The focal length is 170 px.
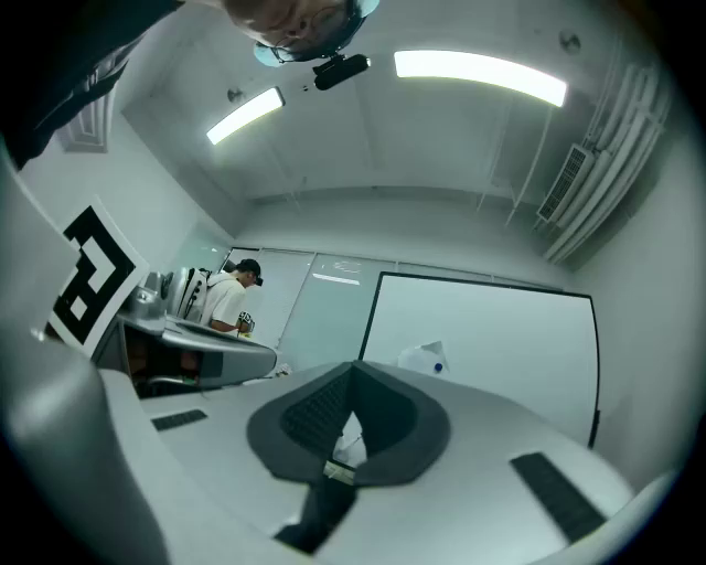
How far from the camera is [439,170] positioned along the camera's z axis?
160.3 centimetres

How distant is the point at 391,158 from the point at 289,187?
1.614 meters

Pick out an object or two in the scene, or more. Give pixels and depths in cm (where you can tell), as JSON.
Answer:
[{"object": "whiteboard", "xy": [506, 341]}, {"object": "paper", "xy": [423, 358], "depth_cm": 57.9}]

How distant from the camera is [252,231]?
2801 mm

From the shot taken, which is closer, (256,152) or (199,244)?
(256,152)

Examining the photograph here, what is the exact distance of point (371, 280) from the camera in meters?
1.820

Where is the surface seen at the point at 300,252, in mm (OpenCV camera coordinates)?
(-712, -379, 2260)

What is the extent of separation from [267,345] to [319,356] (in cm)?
65.7

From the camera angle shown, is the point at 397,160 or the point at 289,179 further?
the point at 289,179

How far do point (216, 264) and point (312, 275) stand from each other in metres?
2.063

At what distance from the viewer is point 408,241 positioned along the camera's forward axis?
192.4cm

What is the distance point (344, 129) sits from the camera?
149.2cm

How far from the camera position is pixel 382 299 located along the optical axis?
75.7 centimetres

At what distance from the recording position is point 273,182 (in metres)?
2.395

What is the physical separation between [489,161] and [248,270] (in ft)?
8.683

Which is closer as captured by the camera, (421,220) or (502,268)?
(502,268)

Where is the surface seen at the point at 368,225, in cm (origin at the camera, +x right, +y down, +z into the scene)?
(23.9, -72.1, 217.0)

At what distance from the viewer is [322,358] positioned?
60.91 inches
